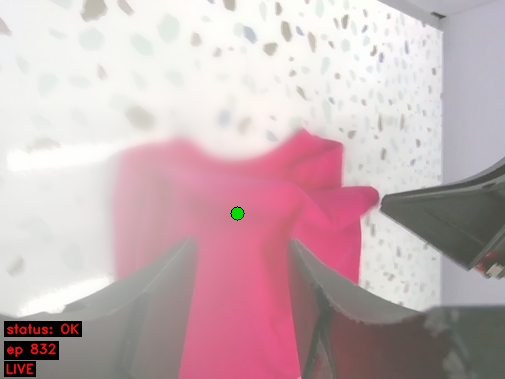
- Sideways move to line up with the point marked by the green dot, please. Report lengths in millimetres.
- 7 mm to the left.
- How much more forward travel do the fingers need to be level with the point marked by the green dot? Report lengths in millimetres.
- 68 mm.
